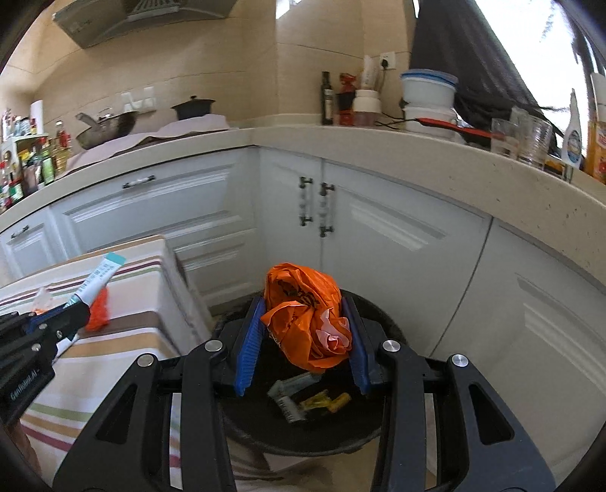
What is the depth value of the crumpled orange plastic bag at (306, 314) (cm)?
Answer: Close to 9.8 cm.
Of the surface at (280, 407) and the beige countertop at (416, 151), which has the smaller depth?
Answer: I'd say the beige countertop at (416, 151).
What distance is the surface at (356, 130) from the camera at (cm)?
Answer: 30.9 cm.
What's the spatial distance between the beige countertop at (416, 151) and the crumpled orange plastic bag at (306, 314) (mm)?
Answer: I get 234 mm.
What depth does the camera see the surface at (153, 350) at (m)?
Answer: It's 0.187 m away.
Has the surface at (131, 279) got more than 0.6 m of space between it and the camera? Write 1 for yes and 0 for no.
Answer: 0
